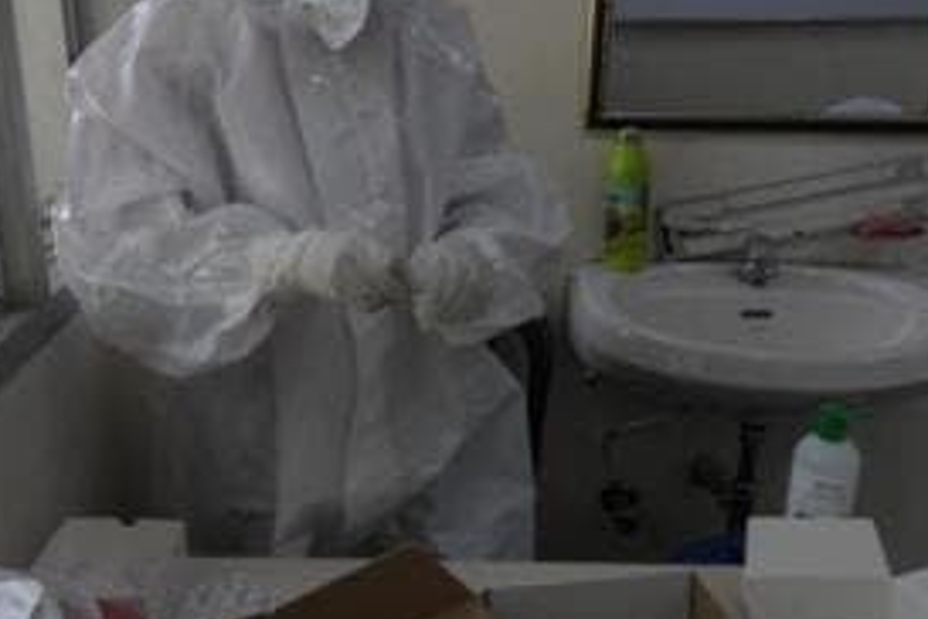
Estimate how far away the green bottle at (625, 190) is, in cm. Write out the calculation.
Edge pixels: (628, 127), (628, 271)
True span ~ 23.1 cm
Span in pixels = 271 - 127 = 144 px
Focal length ~ 990 px
Distance = focal length * true span / span in pixels = 990 * 23.1 / 144 = 158.8 cm
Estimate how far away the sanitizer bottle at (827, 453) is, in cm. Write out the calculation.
Edge pixels: (831, 402), (819, 519)
True span ~ 12.3 cm
Span in pixels = sqrt((831 - 819)**2 + (519 - 402)**2) = 118 px
Distance = focal length * true span / span in pixels = 990 * 12.3 / 118 = 103.2 cm
